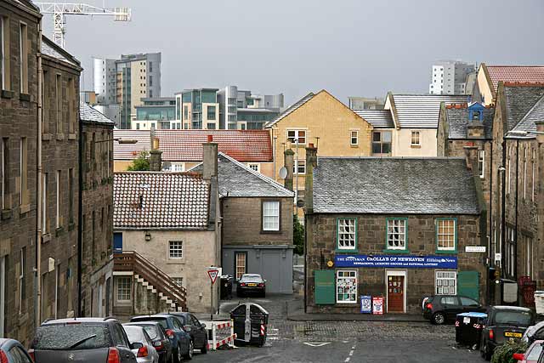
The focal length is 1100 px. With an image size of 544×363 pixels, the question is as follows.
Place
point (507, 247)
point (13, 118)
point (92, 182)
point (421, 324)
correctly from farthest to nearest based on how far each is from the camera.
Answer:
point (507, 247) > point (421, 324) > point (92, 182) > point (13, 118)

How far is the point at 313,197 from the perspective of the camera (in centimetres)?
5269

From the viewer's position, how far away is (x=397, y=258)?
51.7 meters

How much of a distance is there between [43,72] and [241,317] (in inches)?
498

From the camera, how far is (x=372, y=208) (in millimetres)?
52250

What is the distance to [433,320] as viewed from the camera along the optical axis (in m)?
48.2

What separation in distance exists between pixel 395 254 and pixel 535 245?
6393 millimetres

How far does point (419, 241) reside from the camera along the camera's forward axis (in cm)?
5169

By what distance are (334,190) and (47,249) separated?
78.5 ft

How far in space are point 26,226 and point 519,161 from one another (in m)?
33.0

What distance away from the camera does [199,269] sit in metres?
53.7

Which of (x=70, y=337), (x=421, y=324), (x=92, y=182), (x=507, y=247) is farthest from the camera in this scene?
(x=507, y=247)

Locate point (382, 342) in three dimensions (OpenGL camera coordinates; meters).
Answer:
(4.10, -5.98, -40.94)

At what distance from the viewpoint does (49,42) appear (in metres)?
35.1

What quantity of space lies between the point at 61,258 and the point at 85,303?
5.64 meters

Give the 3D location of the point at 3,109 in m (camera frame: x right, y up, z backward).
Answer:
(-5.87, 1.58, -24.05)

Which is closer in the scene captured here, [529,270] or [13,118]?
[13,118]

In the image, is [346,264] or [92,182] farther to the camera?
[346,264]

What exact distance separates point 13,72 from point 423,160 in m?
33.3

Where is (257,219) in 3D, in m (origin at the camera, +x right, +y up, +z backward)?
(-0.86, -2.21, -63.38)

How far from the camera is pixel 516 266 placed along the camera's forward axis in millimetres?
54750

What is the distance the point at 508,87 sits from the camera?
198 ft

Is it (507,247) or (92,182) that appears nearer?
(92,182)
